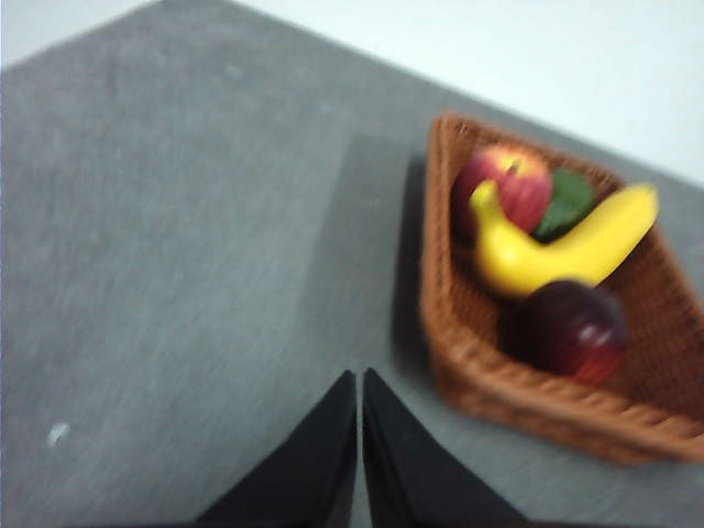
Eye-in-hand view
Find how much the basket located at (518, 389) is above or below the end effector axis, per the wrist camera.
A: 6 cm down B: 6 cm up

A: 6 cm down

How much further along its pointing direction must the tool tip go to reach the level of the basket located at (518, 389)?
A: 8 cm B: 12 cm

A: 8 cm

Where does the banana located at (561, 251) sit, left or right, with respect to the gripper?
A: right B: left

A: right

how much further forward from the fingertips to the banana located at (561, 251)
A: 35 cm B: 21 cm

B: 21 cm

Is the basket located at (518, 389) to the gripper's left or to its right?
A: left B: right

B: right

